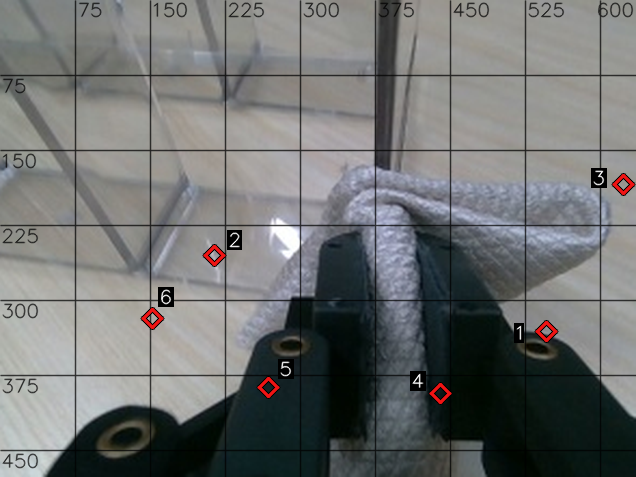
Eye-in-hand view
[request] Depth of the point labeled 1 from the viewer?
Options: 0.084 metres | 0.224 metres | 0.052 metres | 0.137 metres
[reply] 0.137 metres
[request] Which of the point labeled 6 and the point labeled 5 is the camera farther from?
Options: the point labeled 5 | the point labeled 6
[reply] the point labeled 6
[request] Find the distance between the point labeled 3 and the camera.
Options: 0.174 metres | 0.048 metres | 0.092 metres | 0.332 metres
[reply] 0.174 metres
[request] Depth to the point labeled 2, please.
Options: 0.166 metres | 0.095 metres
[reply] 0.166 metres
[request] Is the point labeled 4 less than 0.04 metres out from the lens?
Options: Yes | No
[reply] No
